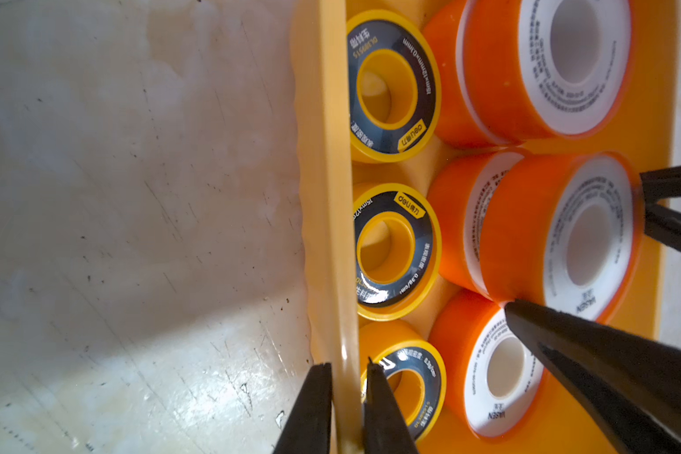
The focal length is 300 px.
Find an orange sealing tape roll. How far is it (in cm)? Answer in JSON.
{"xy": [493, 368], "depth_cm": 15.2}
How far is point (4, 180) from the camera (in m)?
0.086
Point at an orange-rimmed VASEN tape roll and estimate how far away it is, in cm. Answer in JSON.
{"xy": [564, 222], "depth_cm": 11.3}
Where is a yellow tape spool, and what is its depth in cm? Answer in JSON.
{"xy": [393, 72], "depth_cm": 12.3}
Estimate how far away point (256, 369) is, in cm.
12.4
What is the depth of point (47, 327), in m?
0.094
